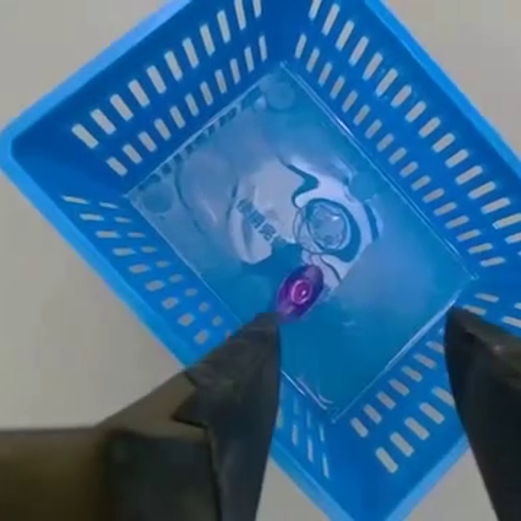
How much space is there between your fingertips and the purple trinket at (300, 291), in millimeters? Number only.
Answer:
81
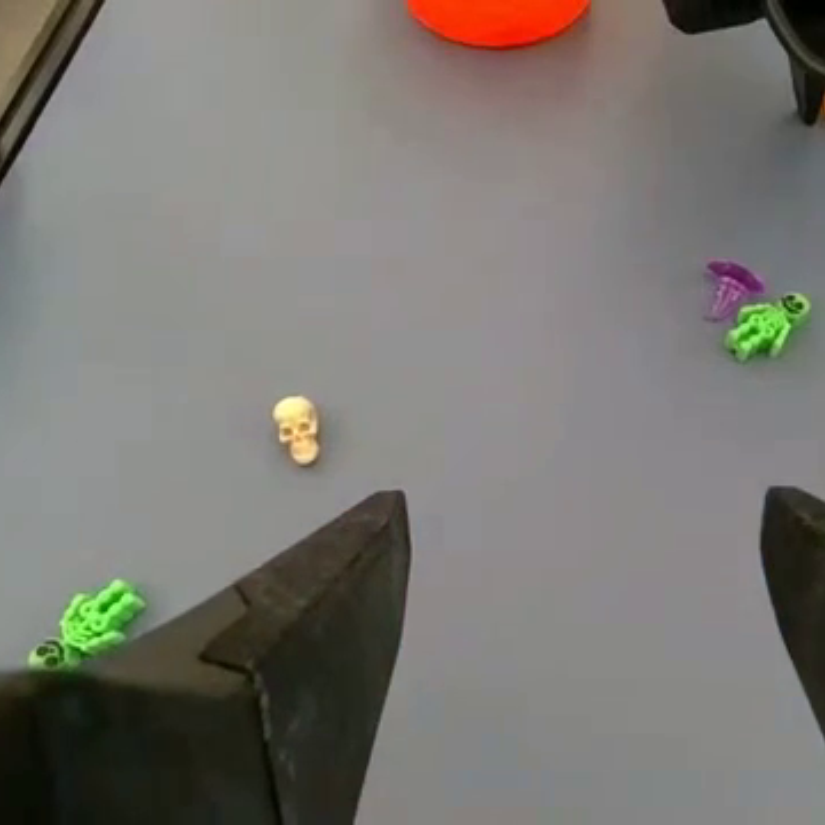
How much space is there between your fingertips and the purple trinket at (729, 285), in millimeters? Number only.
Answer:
207
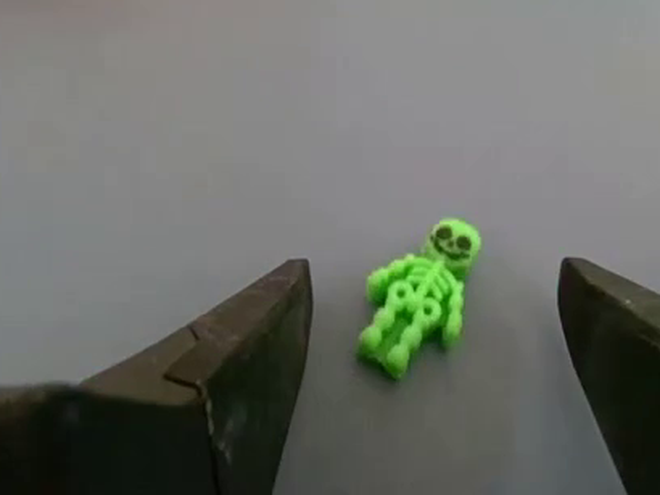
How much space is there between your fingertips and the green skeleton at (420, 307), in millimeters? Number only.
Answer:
7
